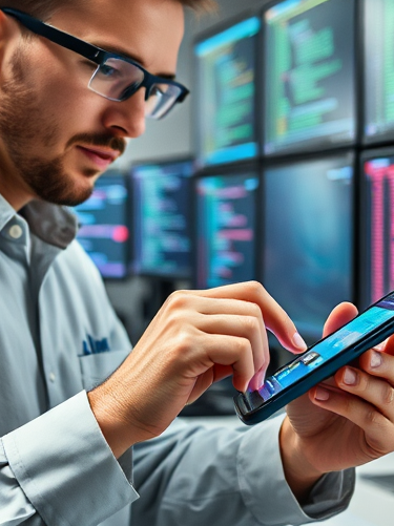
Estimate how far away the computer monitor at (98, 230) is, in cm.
338.9
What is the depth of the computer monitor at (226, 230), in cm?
207.8
